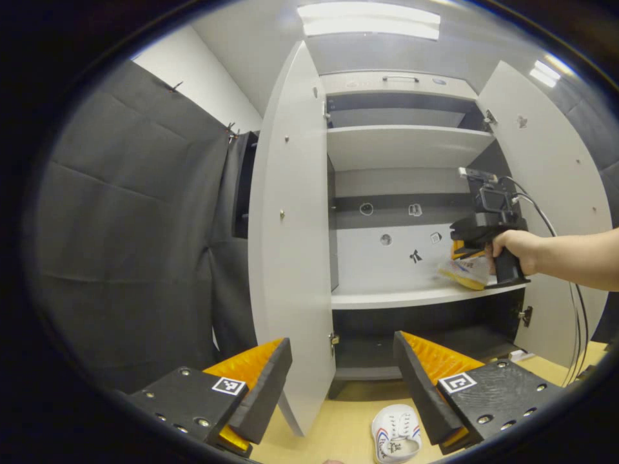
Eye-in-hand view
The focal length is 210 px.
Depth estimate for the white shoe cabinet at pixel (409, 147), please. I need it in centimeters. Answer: 52.9
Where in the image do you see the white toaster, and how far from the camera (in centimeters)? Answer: Not found
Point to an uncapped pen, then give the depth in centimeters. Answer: Not found
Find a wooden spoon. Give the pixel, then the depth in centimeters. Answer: No wooden spoon in this image
